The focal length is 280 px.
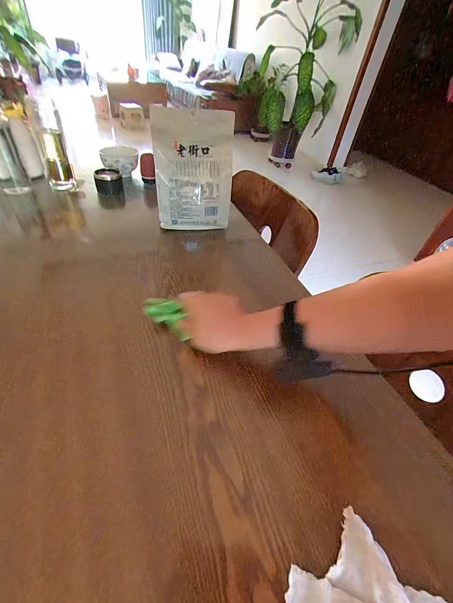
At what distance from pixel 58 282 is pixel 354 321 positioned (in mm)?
966

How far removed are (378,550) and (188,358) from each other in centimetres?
30.0

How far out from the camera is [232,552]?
0.278 m

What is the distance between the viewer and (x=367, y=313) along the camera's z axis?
0.991ft

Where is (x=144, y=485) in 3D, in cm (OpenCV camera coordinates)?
(-9.5, 21.2, 32.2)

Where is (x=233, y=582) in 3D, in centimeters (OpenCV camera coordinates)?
(0.6, 26.4, 26.3)

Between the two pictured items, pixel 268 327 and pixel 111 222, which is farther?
pixel 111 222

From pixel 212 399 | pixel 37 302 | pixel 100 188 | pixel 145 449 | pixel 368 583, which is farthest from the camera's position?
pixel 37 302

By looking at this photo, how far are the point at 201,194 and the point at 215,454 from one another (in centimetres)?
51.5

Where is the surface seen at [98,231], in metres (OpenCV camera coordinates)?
(-0.419, -0.228, 0.917)

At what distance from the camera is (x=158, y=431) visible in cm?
35.8

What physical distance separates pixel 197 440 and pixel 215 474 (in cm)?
4.4

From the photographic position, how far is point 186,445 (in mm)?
345

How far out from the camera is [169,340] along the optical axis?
17.38 inches

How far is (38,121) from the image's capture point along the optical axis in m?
0.719

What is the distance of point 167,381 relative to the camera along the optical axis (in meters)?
0.407

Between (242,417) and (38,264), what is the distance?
0.860 meters

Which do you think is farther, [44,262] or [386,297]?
[44,262]

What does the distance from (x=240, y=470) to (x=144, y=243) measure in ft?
2.736

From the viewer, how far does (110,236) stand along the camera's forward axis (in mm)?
937

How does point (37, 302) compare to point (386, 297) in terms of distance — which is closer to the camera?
point (386, 297)

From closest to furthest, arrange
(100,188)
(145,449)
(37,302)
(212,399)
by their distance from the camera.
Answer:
1. (145,449)
2. (212,399)
3. (100,188)
4. (37,302)

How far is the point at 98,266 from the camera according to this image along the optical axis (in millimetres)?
1011
